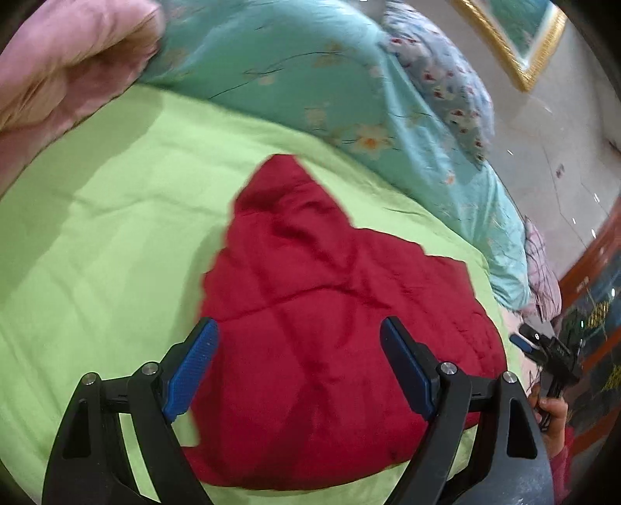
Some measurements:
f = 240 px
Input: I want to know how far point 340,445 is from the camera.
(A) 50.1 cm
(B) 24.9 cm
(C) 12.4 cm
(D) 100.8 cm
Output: C
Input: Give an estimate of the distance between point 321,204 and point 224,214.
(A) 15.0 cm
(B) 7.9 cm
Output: A
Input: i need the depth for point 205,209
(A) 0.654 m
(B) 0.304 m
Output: B
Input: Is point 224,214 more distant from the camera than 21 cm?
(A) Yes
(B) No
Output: A
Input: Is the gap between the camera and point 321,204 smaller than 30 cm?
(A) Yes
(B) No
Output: A
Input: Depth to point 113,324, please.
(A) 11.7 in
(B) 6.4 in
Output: B
